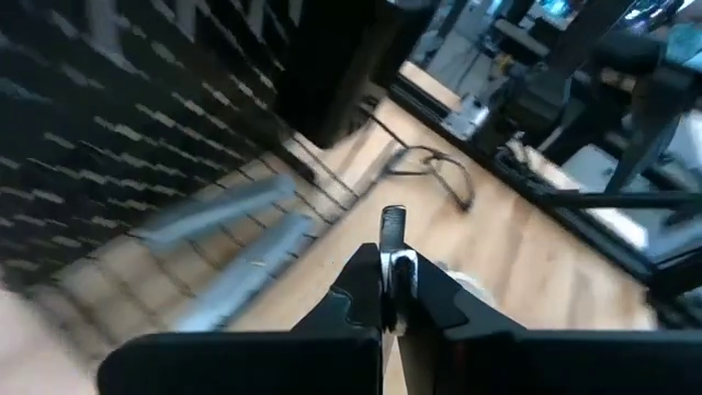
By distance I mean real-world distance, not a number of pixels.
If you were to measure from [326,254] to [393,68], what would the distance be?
0.20 metres

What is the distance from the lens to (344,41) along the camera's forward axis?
9.21 inches

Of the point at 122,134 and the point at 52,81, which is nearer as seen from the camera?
the point at 52,81

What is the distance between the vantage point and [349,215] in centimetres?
43.5

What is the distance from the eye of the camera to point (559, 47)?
48.9cm

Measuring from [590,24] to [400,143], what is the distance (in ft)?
0.97

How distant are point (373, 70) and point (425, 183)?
30.4 cm

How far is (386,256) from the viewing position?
0.09m

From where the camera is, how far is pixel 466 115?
66.8 cm

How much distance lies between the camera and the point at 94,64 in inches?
6.77

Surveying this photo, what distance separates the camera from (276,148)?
41.3 cm

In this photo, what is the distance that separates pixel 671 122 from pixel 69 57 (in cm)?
33.2

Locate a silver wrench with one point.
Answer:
[392,224]

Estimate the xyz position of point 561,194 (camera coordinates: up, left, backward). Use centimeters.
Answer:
(1.0, -34.5, -58.9)

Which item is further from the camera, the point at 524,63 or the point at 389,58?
the point at 524,63

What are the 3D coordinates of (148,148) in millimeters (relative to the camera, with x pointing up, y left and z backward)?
(36, 142, -245)

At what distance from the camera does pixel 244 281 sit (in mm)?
279

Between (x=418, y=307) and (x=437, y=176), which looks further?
(x=437, y=176)
